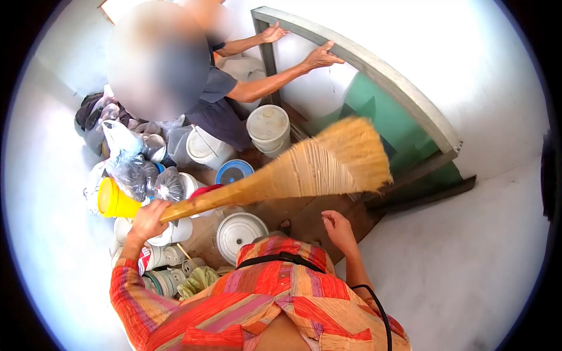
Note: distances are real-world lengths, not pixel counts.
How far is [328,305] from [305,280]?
0.240 ft

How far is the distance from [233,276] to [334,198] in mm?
1203

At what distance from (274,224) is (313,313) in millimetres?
1247

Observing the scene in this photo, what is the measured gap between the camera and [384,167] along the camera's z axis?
49.1 cm

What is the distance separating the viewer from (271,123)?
1.193 meters

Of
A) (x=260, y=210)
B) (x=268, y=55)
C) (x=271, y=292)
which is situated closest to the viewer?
(x=271, y=292)

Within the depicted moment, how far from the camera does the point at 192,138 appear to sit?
1.254m

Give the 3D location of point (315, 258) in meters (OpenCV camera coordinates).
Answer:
(0.101, 0.237, 0.472)

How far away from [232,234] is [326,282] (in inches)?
39.43

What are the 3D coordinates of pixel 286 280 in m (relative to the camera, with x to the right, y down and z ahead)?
(0.010, 0.181, 0.274)

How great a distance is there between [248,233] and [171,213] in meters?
0.796

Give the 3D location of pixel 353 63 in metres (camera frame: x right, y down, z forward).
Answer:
(0.226, -0.348, 0.441)

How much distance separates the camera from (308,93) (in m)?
1.090

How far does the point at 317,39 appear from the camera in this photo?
47.2 centimetres

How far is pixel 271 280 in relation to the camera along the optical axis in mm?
268

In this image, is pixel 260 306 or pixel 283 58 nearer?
pixel 260 306

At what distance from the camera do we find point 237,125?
3.446ft

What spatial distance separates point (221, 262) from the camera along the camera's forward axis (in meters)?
1.271

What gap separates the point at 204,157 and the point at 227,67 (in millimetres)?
748

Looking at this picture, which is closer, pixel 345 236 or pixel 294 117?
pixel 345 236

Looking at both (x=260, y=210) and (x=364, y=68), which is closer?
(x=364, y=68)

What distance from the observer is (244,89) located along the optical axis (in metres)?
0.549

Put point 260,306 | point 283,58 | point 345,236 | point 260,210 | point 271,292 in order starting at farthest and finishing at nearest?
1. point 260,210
2. point 283,58
3. point 345,236
4. point 271,292
5. point 260,306
